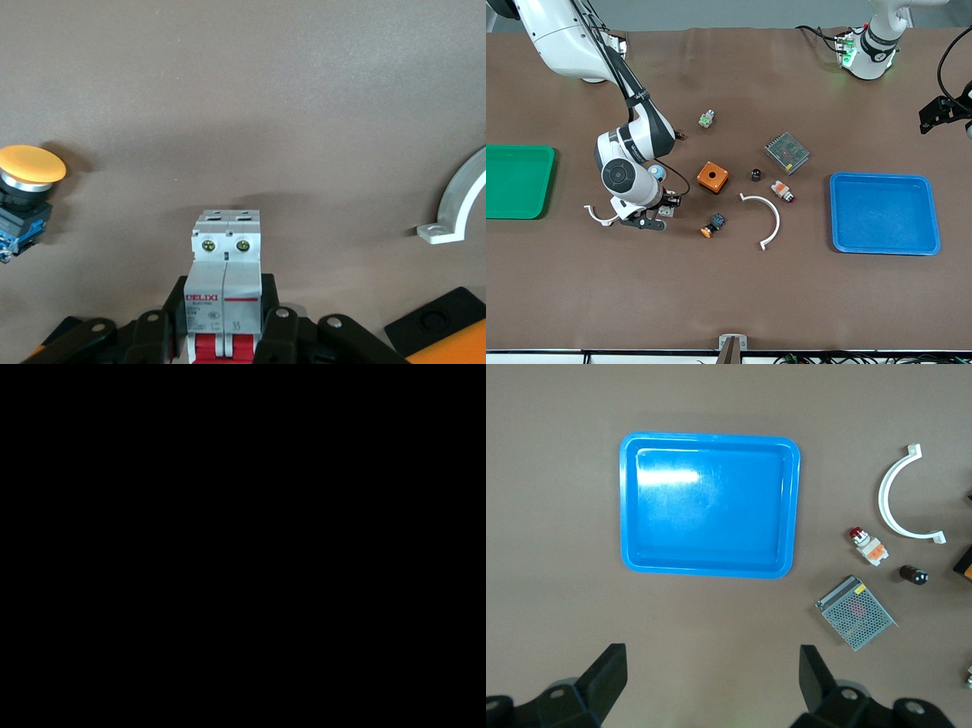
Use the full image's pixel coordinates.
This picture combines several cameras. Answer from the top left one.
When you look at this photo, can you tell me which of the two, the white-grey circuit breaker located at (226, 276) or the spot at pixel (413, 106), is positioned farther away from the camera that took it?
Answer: The spot at pixel (413, 106)
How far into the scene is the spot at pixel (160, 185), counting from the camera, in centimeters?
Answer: 21.6 centimeters
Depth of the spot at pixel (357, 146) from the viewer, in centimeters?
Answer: 20.3 centimeters
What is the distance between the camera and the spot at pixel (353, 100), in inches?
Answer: 7.7 inches
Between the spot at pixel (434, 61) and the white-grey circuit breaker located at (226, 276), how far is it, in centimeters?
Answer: 18.6 centimeters
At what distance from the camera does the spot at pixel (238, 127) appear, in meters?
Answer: 0.203 meters
